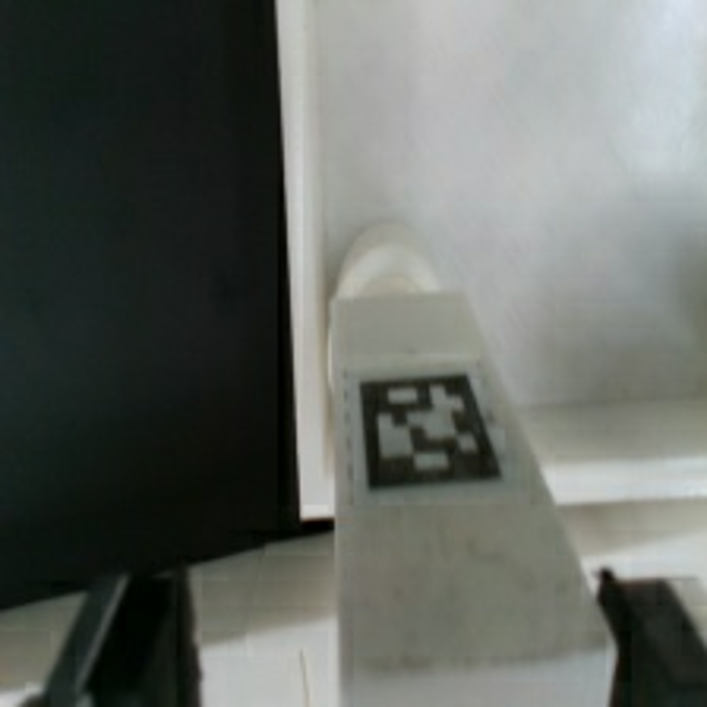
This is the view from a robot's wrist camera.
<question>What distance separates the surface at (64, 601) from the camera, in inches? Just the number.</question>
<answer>6.7</answer>
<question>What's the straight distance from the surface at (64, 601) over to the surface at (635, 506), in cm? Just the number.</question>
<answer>18.2</answer>
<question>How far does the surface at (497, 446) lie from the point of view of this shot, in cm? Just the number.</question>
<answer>7.9</answer>
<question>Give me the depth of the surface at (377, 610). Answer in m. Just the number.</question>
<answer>0.061</answer>
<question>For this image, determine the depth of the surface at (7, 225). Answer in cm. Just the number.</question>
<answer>15.5</answer>
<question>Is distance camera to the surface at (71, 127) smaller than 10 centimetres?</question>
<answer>No</answer>
